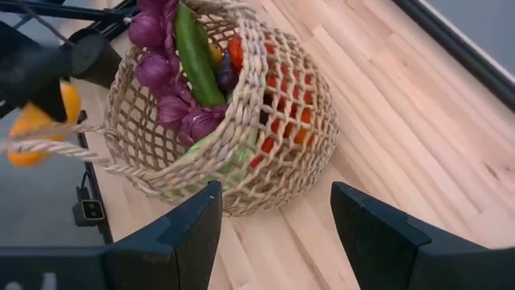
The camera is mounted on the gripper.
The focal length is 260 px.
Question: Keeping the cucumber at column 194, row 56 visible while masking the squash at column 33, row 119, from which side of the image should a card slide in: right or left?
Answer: Left.

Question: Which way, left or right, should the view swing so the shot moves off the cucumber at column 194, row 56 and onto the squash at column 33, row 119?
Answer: Left.

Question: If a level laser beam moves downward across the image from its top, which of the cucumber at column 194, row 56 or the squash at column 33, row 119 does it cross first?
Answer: The cucumber.

